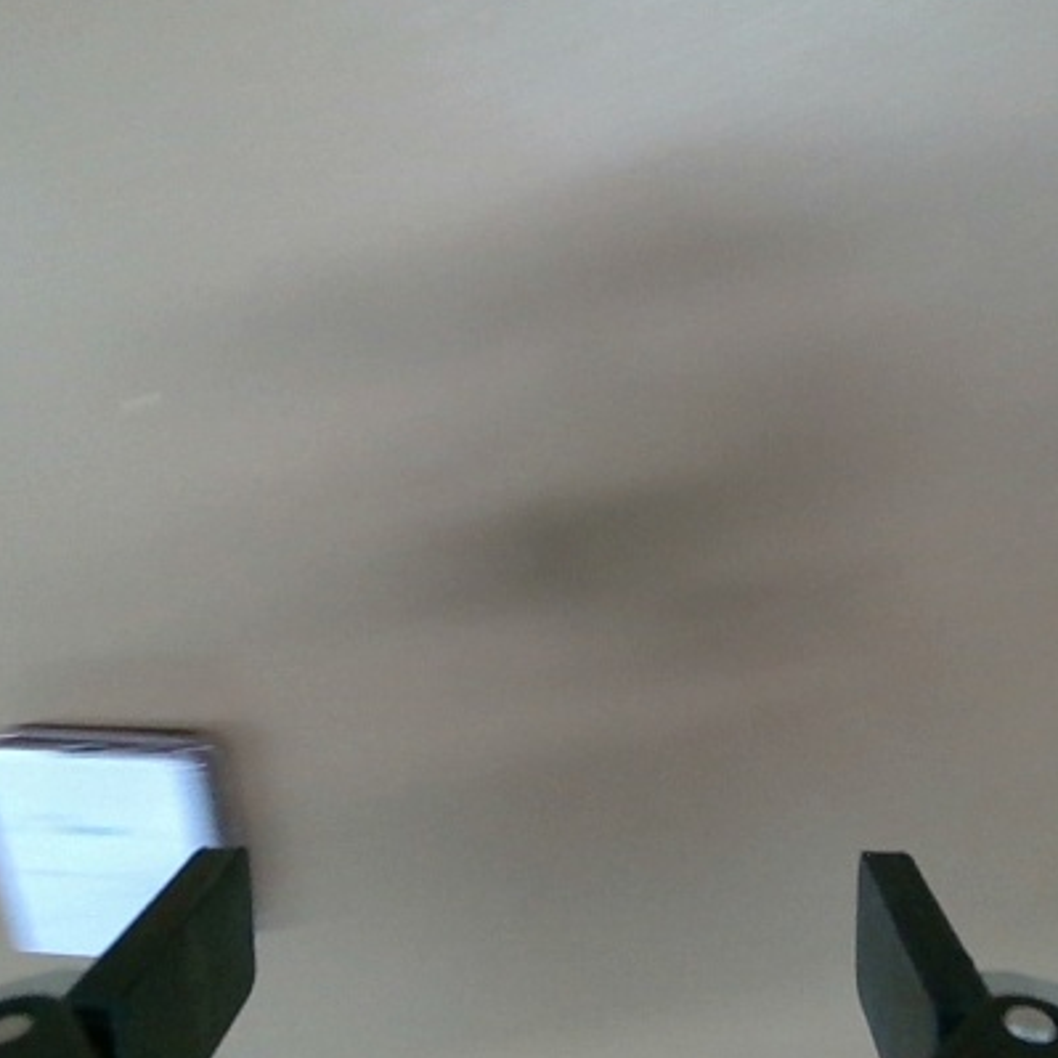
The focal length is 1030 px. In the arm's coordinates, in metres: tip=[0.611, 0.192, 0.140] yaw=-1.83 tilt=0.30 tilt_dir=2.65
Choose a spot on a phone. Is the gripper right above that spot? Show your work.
Phone: pixel (91, 818)
Spot straight below the gripper: (618, 516)
Gap right in the image ≈ -0.173 m
Gap up in the image ≈ -0.103 m
Image right, in the arm's axes = (cos(yaw), sin(yaw)) = (cos(-1.83), sin(-1.83)) = (-0.256, -0.967)
Image up, in the arm's axes = (-sin(yaw), cos(yaw)) = (0.967, -0.256)
Move = gap right · image right + gap up · image up = -0.173 · (-0.256, -0.967) + (-0.103) · (0.967, -0.256) = (-0.055, 0.194) m
Target = tip + move = (0.611, 0.192) + (-0.055, 0.194) = (0.556, 0.386) m
Distance to move = √((-0.055)² + 0.194²) = 0.202 m
Lined up (within 0.02 m)? 0.202 ≥ 0.02, so no
